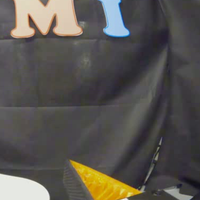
1. What distance separates the spot at 20,166 from the camera?
It's roughly 0.738 m from the lens.
2. How far away does the spot at 34,25 sit from the point where this was shot?
Roughly 0.685 m from the viewpoint.
3. the spot at 39,180 vs the spot at 166,139, which is further away
The spot at 166,139, by depth.
4. Depth of the spot at 102,128 from the viewer?
About 0.866 m from the camera.
5. What is the depth value of the spot at 116,100?
0.883 m, roughly.
6. How far does the spot at 78,12 lie from the point of view of this shot?
Close to 0.749 m.
